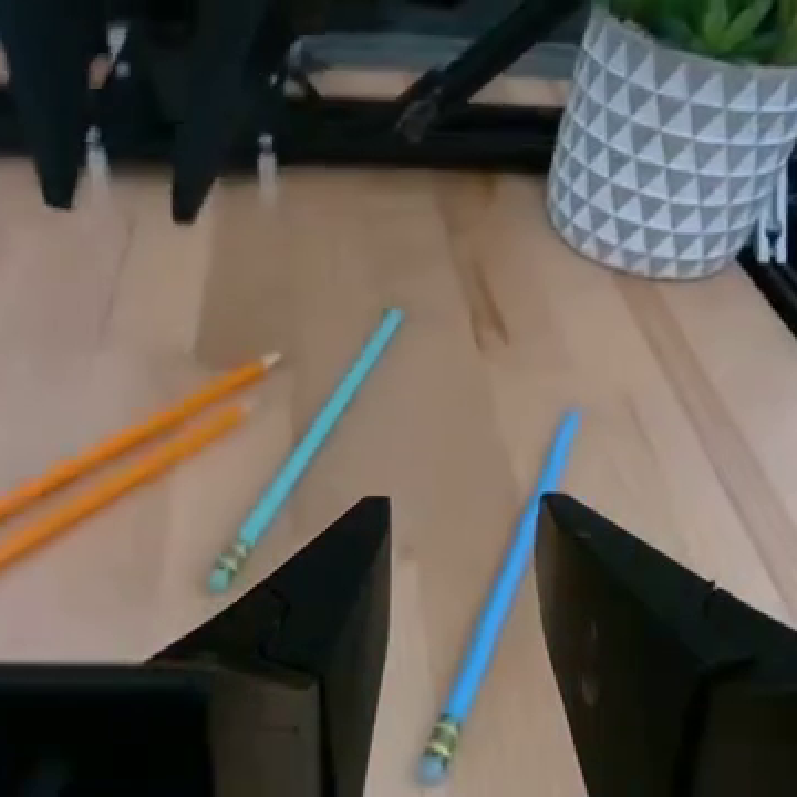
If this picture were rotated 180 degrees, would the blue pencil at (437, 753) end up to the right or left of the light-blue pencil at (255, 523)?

left

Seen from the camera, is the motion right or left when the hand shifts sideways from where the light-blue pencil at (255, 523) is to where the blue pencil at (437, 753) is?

right

